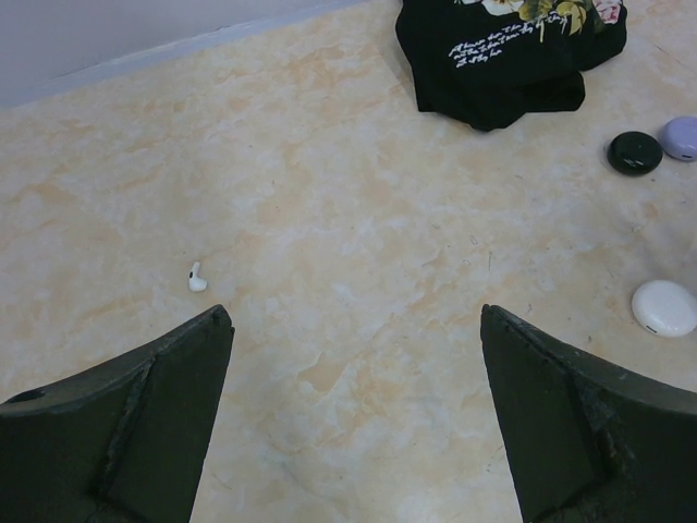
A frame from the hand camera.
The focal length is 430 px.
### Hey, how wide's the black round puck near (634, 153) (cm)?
4.7 centimeters

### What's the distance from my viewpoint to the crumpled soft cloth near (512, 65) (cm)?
42.2 centimeters

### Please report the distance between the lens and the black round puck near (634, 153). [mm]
417 millimeters

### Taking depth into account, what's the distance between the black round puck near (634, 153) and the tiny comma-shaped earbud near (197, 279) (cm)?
44.3 centimeters

